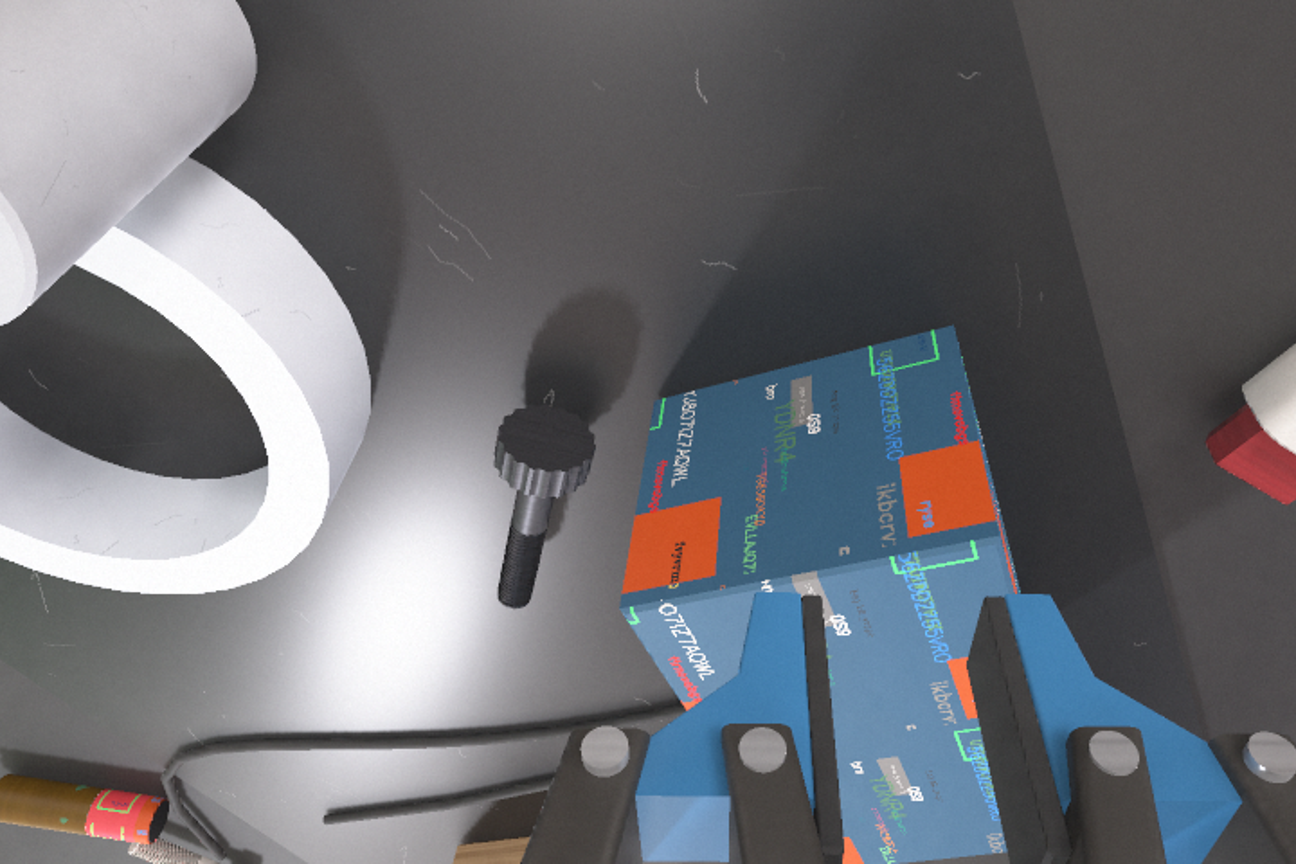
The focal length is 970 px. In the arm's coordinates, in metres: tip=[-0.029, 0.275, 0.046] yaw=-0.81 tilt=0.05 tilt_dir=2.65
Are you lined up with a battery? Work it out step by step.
Battery: pixel (78, 809)
Spot straight below the gripper: (860, 276)
Offset right in the picture ≈ -0.230 m
Offset up in the picture ≈ -0.199 m
Picture right, in the arm's axes = (cos(yaw), sin(yaw)) = (cos(-0.81), sin(-0.81)) = (0.689, -0.724)
Picture up, in the arm's axes = (-sin(yaw), cos(yaw)) = (0.724, 0.689)
Move = offset right · picture right + offset up · picture up = -0.230 · (0.689, -0.724) + (-0.199) · (0.724, 0.689) = (-0.303, 0.029) m
New position = tip + move = (-0.029, 0.275) + (-0.303, 0.029) = (-0.332, 0.304) m
Distance to move = √((-0.303)² + 0.029²) = 0.304 m
Lined up (within 0.02 m)? 0.304 ≥ 0.02, so no
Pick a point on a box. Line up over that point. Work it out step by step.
Box: pixel (852, 530)
Spot straight below the gripper: (860, 276)
Offset right in the picture ≈ -0.002 m
Offset up in the picture ≈ -0.016 m
Picture right, in the arm's axes = (cos(yaw), sin(yaw)) = (cos(-0.81), sin(-0.81)) = (0.689, -0.724)
Picture up, in the arm's axes = (-sin(yaw), cos(yaw)) = (0.724, 0.689)
Move = offset right · picture right + offset up · picture up = -0.002 · (0.689, -0.724) + (-0.016) · (0.724, 0.689) = (-0.013, -0.010) m
New position = tip + move = (-0.029, 0.275) + (-0.013, -0.010) = (-0.042, 0.265) m
Distance to move = √((-0.013)² + (-0.010)²) = 0.016 m
Lined up already (within 0.02 m)? 0.016 < 0.02, so yes
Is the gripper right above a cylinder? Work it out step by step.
Cylinder: pixel (74, 128)
Spot straight below the gripper: (860, 276)
Offset right in the picture ≈ -0.099 m
Offset up in the picture ≈ 0.046 m
Picture right, in the arm's axes = (cos(yaw), sin(yaw)) = (cos(-0.81), sin(-0.81)) = (0.689, -0.724)
Picture up, in the arm's axes = (-sin(yaw), cos(yaw)) = (0.724, 0.689)
Move = offset right · picture right + offset up · picture up = -0.099 · (0.689, -0.724) + 0.046 · (0.724, 0.689) = (-0.035, 0.103) m
New position = tip + move = (-0.029, 0.275) + (-0.035, 0.103) = (-0.064, 0.378) m
Distance to move = √((-0.035)² + 0.103²) = 0.109 m
Lined up (within 0.02 m)? 0.109 ≥ 0.02, so no
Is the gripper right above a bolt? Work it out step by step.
Bolt: pixel (540, 470)
Spot straight below the gripper: (860, 276)
Offset right in the picture ≈ -0.058 m
Offset up in the picture ≈ -0.033 m
Picture right, in the arm's axes = (cos(yaw), sin(yaw)) = (cos(-0.81), sin(-0.81)) = (0.689, -0.724)
Picture up, in the arm's axes = (-sin(yaw), cos(yaw)) = (0.724, 0.689)
Move = offset right · picture right + offset up · picture up = -0.058 · (0.689, -0.724) + (-0.033) · (0.724, 0.689) = (-0.064, 0.019) m
New position = tip + move = (-0.029, 0.275) + (-0.064, 0.019) = (-0.093, 0.294) m
Distance to move = √((-0.064)² + 0.019²) = 0.067 m
Lined up (within 0.02 m)? 0.067 ≥ 0.02, so no
